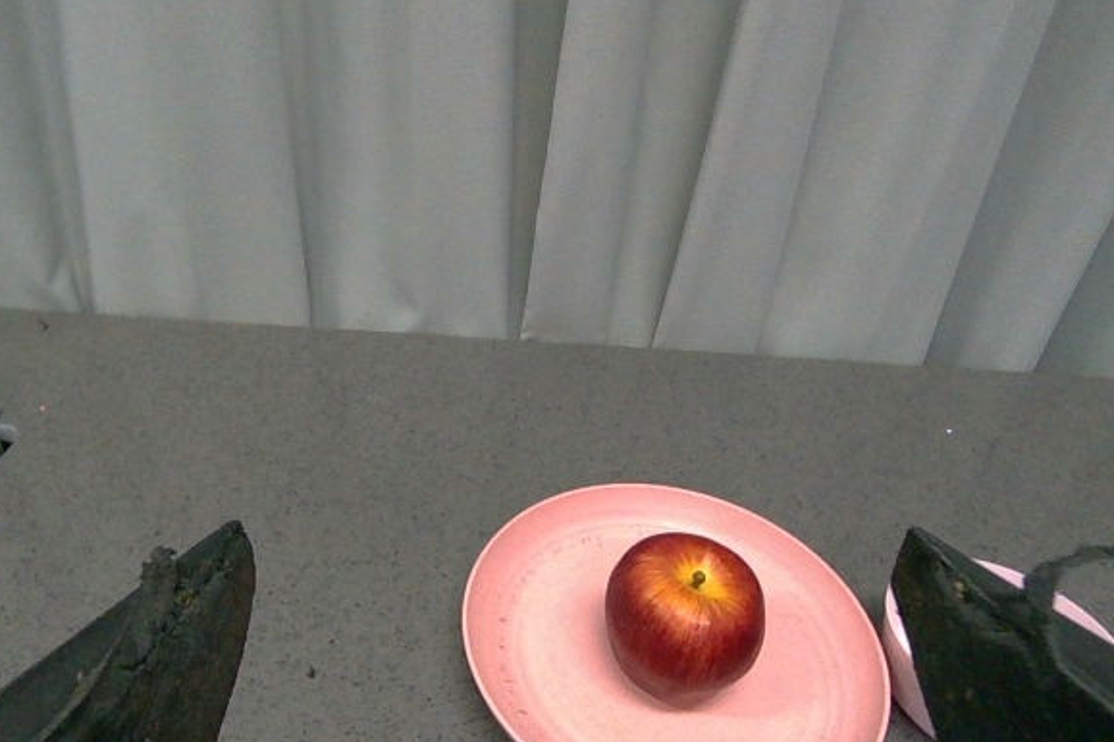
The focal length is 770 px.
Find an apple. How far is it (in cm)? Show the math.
Pixel: (683, 600)
Opposite edges: (685, 532), (685, 706)
Apparent size = 706 - 532 = 174 px
Real size ≈ 8.5 cm
Distance = focal length * real size / apparent size = 770 * 8.5 / 174 = 37.6 cm
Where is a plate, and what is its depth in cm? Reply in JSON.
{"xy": [787, 741], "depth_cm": 38.8}
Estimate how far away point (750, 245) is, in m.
0.66
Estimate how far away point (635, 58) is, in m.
0.59
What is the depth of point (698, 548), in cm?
39.6
